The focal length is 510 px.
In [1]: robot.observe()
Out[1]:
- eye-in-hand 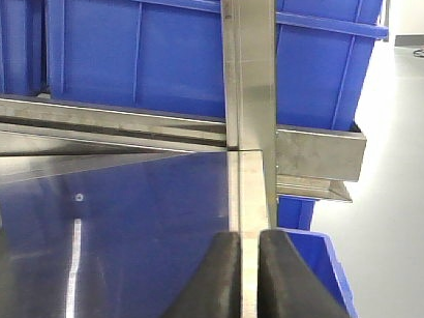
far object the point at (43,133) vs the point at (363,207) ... point at (363,207)
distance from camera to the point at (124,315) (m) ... 0.372
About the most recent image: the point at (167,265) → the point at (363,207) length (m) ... 1.804
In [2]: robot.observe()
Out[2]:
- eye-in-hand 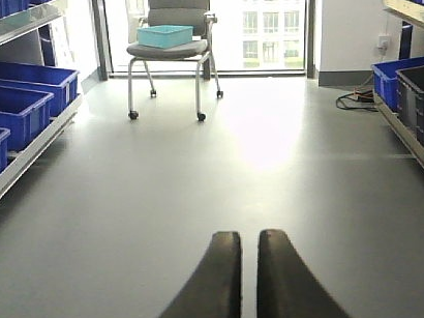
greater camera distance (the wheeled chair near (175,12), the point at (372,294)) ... wheeled chair near (175,12)
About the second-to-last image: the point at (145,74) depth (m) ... 0.720
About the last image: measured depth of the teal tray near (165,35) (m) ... 3.138
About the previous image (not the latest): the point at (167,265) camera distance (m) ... 0.427
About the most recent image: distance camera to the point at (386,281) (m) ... 1.623
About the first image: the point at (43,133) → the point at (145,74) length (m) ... 0.154
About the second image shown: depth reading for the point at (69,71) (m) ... 2.830
